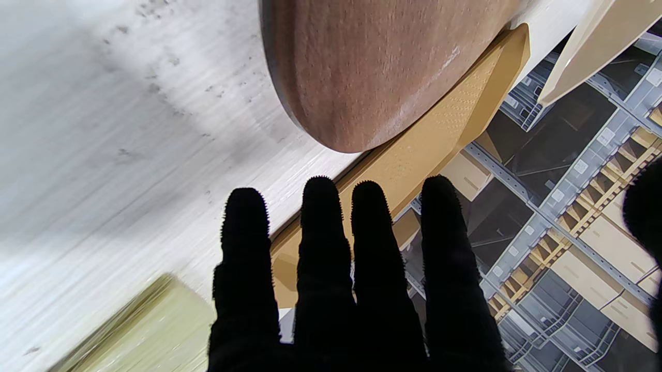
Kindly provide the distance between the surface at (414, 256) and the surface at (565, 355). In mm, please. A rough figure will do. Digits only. 287
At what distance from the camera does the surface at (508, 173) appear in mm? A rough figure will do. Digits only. 551
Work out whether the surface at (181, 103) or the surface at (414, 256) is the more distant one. surface at (414, 256)
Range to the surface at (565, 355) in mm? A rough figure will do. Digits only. 466
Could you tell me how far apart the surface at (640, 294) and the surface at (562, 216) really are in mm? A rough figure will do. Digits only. 166
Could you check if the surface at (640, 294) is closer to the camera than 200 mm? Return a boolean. False
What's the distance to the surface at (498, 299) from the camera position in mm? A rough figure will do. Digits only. 509
